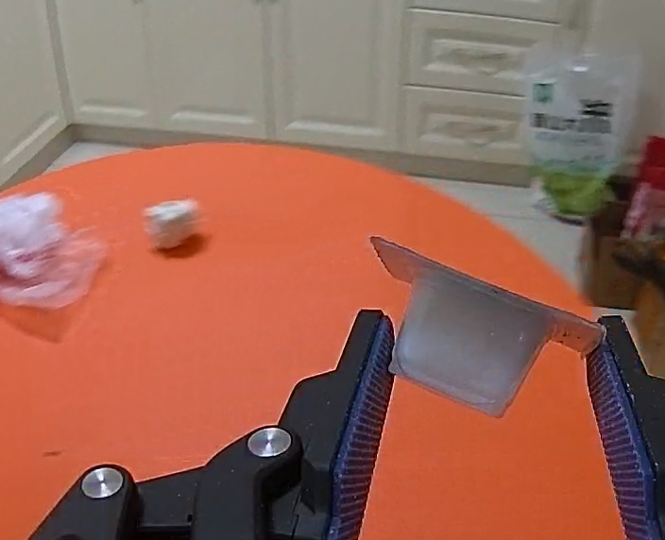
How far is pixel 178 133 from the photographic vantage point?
1.926 metres

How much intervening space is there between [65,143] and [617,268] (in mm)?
1754

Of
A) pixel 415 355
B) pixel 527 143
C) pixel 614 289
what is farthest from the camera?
pixel 527 143

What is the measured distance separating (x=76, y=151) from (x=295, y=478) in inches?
80.38

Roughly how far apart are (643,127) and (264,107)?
1123 mm

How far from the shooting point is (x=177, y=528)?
0.253 feet

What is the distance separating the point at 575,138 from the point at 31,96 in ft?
5.375

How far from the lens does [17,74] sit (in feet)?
5.223

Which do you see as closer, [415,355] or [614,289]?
[415,355]

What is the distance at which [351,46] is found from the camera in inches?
62.62

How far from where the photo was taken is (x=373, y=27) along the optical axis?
60.67 inches

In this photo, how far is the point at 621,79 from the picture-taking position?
4.386 ft

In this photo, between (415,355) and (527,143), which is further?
(527,143)

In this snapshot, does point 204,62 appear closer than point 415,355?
No

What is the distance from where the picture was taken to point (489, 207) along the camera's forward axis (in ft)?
5.083

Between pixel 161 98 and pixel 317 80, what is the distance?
1.810 ft

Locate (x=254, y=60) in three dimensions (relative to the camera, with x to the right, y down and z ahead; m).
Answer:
(-0.249, -0.599, 1.696)

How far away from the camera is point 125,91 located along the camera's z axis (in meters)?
1.884

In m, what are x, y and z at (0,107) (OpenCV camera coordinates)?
(-1.025, -0.423, 1.558)

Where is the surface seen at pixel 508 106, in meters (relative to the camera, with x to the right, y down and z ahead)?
(0.481, -0.453, 1.571)

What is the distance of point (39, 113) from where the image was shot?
1736 mm

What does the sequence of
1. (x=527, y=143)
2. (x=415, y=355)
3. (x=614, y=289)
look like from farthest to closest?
1. (x=527, y=143)
2. (x=614, y=289)
3. (x=415, y=355)

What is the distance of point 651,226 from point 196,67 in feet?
4.515
